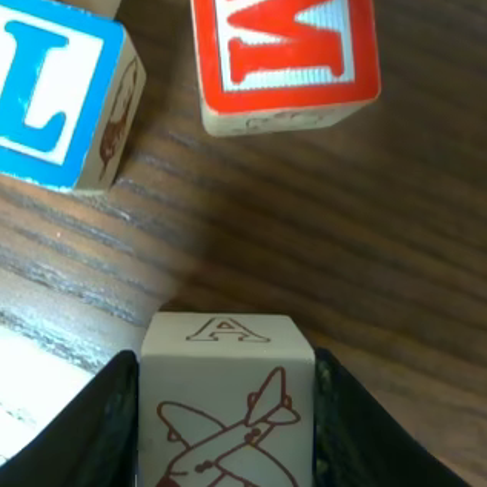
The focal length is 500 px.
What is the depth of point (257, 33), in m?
0.083
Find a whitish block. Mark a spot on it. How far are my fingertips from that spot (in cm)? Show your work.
Where the fingertips would meet: at (212, 391), depth: about 9.5 cm
Whitish block: at (226, 363), depth: about 8.4 cm
Ahead = object depth - fingertip depth = 8.4 - 9.5 = -1.1 cm
Right of the fingertips: about 0.2 cm
Down from the fingertips: about -0.9 cm
Total distance = sqrt(ahead^2 + right^2 + down^2) = sqrt((-1.1)^2 + 0.2^2 + (-0.9)^2) = 1.4 cm
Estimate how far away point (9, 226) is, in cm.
11.4
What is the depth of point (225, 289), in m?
0.115
